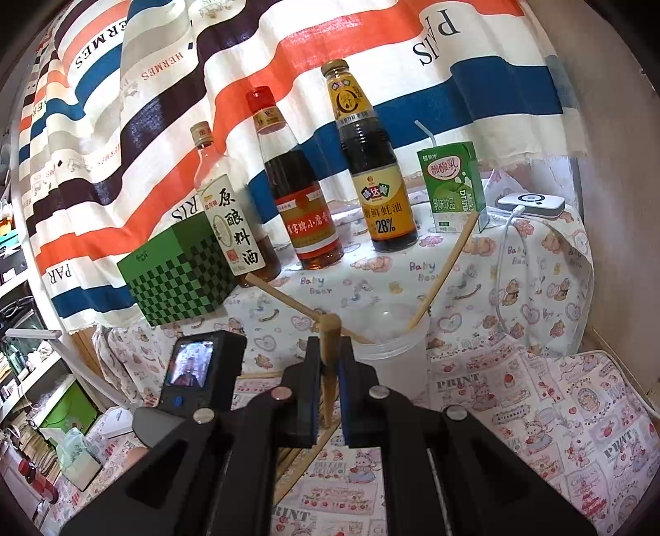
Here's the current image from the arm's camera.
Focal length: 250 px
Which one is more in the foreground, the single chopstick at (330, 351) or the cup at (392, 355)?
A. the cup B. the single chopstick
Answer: B
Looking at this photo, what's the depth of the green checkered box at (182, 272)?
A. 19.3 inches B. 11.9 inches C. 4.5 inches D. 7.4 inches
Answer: B
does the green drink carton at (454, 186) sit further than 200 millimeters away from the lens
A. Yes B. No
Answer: A
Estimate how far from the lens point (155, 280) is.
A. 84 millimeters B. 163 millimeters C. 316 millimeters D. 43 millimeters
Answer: C
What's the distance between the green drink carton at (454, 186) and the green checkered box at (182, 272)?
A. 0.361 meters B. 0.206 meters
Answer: A
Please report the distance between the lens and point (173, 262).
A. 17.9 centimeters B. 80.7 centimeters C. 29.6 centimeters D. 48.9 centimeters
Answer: C
